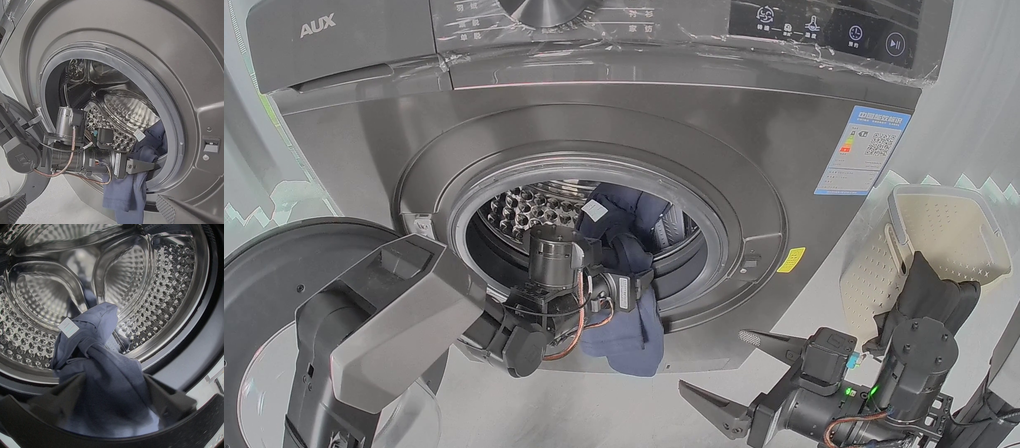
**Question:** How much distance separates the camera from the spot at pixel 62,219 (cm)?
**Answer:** about 53.6 cm

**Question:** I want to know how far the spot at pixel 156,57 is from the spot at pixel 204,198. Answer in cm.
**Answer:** about 22.3 cm

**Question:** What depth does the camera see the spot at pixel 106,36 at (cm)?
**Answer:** about 16.1 cm

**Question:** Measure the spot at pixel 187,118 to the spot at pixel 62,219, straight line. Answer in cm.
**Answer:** about 71.6 cm

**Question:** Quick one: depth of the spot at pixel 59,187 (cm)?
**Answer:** about 74.7 cm

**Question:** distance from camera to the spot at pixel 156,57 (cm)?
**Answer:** about 14.6 cm

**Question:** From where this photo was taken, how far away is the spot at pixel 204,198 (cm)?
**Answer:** about 18.5 cm

